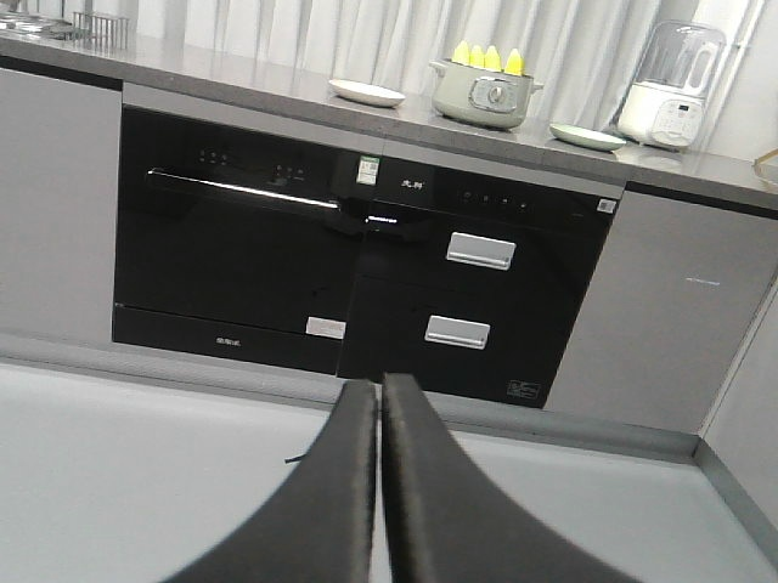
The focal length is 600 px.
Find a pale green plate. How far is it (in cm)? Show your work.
Location: (586, 136)
Edge pixels: (550, 130), (622, 146)
Size in pixels = √((622 - 550)² + (146 - 130)²) = 74 px
True size ≈ 18.3 cm
Depth = focal length · true size / size in pixels = 600 · 18.3 / 74 = 148.4 cm
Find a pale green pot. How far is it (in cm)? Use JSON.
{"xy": [485, 96], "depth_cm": 143.4}
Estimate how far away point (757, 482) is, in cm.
149.1
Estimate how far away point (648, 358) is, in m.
1.633
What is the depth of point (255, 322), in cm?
155.5
